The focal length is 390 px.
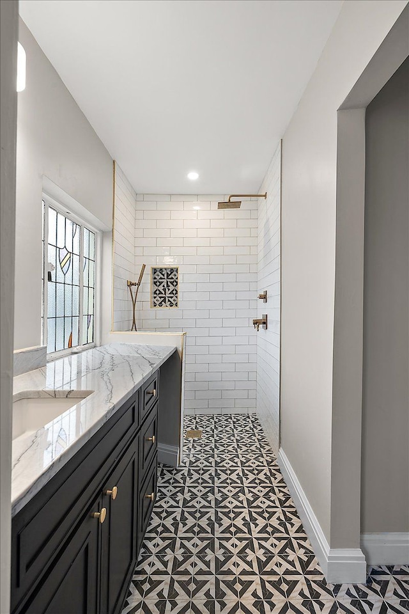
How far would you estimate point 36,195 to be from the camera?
204 centimetres

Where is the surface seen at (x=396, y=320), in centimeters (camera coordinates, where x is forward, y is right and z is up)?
(190, 93, -6)

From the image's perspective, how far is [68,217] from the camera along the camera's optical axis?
2877 mm

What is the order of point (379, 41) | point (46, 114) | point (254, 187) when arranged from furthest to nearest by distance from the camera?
point (254, 187) → point (46, 114) → point (379, 41)

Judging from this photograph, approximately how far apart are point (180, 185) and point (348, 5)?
8.99 ft

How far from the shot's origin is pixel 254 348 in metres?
4.55

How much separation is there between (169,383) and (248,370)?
1700 millimetres

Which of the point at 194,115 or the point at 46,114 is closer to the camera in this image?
the point at 46,114

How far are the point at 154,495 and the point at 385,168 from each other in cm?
220

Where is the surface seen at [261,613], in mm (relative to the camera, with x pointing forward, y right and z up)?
(1573, 231, -1235)

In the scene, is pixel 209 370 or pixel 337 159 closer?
pixel 337 159

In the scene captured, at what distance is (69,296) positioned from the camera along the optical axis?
9.56 ft

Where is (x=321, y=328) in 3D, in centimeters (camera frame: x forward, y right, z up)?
(200, 60, -11)

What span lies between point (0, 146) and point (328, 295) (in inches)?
66.1

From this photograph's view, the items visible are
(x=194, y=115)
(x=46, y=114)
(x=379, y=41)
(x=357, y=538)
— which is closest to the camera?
(x=379, y=41)

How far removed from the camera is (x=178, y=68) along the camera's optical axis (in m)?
2.19

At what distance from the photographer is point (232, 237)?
15.0 feet

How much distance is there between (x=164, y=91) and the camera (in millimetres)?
2422

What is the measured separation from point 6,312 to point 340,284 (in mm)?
1597

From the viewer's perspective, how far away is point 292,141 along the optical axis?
2.75m

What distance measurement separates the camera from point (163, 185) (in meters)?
4.28

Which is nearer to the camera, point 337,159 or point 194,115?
point 337,159

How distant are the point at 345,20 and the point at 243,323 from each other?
3209 mm
